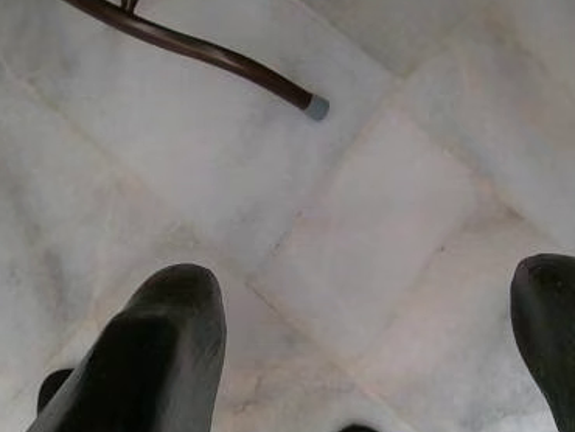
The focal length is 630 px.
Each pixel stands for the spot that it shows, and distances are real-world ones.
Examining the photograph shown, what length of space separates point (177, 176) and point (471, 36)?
375mm

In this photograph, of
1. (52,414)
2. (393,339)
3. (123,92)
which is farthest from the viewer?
(123,92)

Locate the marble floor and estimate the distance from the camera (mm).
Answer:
(397, 103), 715 mm

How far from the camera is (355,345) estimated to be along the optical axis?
65.0 cm

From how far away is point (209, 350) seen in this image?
0.297 feet

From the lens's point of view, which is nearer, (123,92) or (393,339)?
(393,339)

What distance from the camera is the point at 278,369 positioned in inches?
25.66

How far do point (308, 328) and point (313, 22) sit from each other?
358 millimetres

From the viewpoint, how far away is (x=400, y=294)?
660mm

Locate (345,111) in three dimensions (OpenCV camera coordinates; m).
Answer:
(0.067, -0.118, 0.718)

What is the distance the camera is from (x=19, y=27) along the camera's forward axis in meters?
0.786

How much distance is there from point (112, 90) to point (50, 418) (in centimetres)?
73.1

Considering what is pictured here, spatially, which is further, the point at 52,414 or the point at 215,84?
the point at 215,84

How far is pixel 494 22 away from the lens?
727 millimetres

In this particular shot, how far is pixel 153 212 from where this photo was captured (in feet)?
2.337

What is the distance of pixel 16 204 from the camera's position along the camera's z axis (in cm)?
73.2

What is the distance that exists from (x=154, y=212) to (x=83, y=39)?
0.239 meters

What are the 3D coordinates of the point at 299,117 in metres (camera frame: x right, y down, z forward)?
(0.013, -0.112, 0.722)
